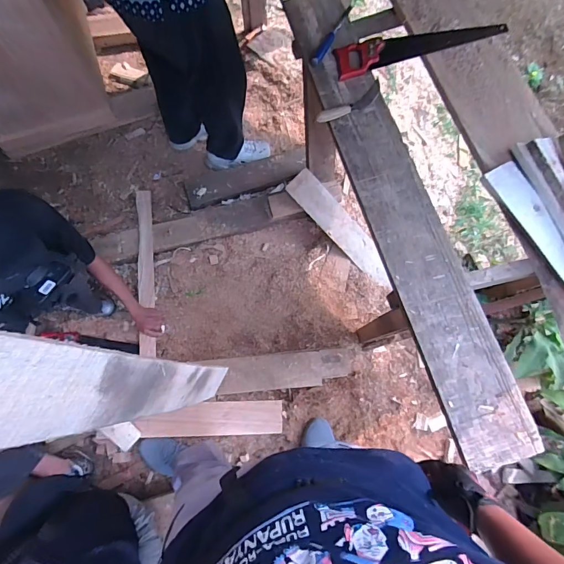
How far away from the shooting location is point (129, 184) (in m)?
1.597

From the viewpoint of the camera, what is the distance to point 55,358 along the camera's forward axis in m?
0.294

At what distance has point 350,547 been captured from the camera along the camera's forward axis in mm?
292

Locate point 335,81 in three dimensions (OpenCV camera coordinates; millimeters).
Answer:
(135, -507, 973)

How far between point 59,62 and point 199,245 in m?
0.752

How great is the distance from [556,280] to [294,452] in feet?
2.225

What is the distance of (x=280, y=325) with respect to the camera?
143.1 cm

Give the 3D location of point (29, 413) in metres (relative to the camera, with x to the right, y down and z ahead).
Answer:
(-0.193, 0.100, 0.294)

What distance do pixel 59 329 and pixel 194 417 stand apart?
57.8 centimetres

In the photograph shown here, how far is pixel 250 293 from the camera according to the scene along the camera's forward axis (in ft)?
4.848

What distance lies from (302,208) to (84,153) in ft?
3.170

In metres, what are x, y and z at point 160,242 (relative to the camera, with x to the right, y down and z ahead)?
(-0.457, -0.148, 1.444)

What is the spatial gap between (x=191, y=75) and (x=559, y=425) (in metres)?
1.716

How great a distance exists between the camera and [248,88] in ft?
5.704

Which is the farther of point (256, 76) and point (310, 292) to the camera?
point (256, 76)

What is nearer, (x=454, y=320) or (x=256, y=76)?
(x=454, y=320)

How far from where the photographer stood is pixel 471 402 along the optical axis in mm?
772

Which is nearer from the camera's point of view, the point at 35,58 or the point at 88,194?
the point at 35,58

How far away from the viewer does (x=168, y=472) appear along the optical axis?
126.7cm

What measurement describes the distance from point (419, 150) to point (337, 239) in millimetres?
938

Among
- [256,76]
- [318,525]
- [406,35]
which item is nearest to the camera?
[318,525]

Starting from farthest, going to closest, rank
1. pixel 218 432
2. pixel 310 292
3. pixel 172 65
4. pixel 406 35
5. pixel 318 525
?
pixel 310 292 > pixel 218 432 > pixel 172 65 > pixel 406 35 > pixel 318 525

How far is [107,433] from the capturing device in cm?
125.4
